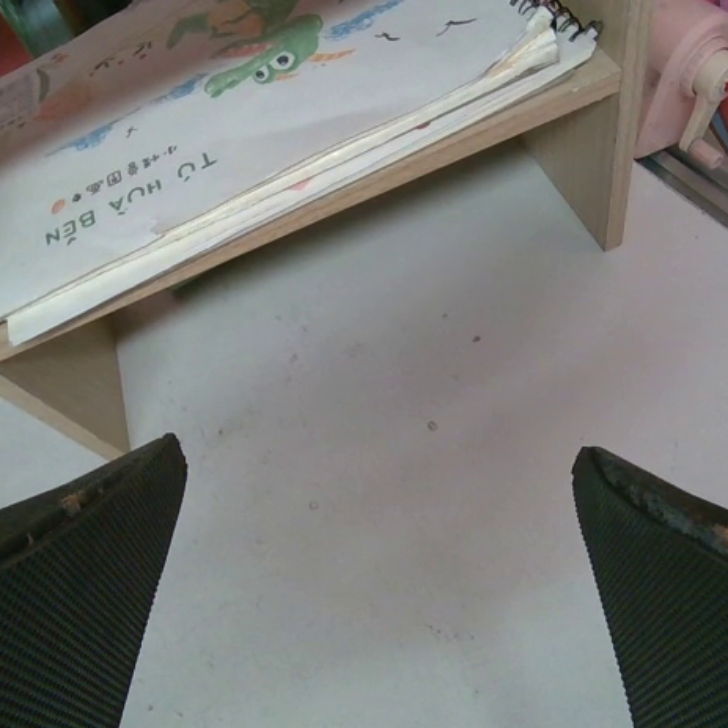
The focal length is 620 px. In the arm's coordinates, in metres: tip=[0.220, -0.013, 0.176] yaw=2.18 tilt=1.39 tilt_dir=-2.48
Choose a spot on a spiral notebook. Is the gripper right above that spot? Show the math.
Spiral notebook: at (109, 172)
Where the gripper would land: (465, 593)
Error right in the image ≈ -0.140 m
Error up in the image ≈ 0.165 m
Image right, in the arm's axes = (cos(yaw), sin(yaw)) = (cos(2.18), sin(2.18)) = (-0.572, 0.820)
Image up, in the arm's axes = (-sin(yaw), cos(yaw)) = (-0.820, -0.572)
Move = error right * image right + error up * image up = -0.140 * (-0.572, 0.820) + 0.165 * (-0.820, -0.572) = (-0.055, -0.209) m
Goal = tip + move = (0.220, -0.013) + (-0.055, -0.209) = (0.165, -0.222) m
Distance to move = sqrt((-0.055)^2 + (-0.209)^2) = 0.216 m
Lined up (within 0.02 m)? 0.216 >= 0.02, so no
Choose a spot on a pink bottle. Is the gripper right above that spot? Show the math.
Pink bottle: at (692, 71)
Where the gripper would land: (465, 593)
Error right in the image ≈ 0.152 m
Error up in the image ≈ 0.278 m
Image right, in the arm's axes = (cos(yaw), sin(yaw)) = (cos(2.18), sin(2.18)) = (-0.572, 0.820)
Image up, in the arm's axes = (-sin(yaw), cos(yaw)) = (-0.820, -0.572)
Move = error right * image right + error up * image up = 0.152 * (-0.572, 0.820) + 0.278 * (-0.820, -0.572) = (-0.315, -0.034) m
Goal = tip + move = (0.220, -0.013) + (-0.315, -0.034) = (-0.095, -0.047) m
Distance to move = sqrt((-0.315)^2 + (-0.034)^2) = 0.317 m
Lined up (within 0.02 m)? 0.317 >= 0.02, so no
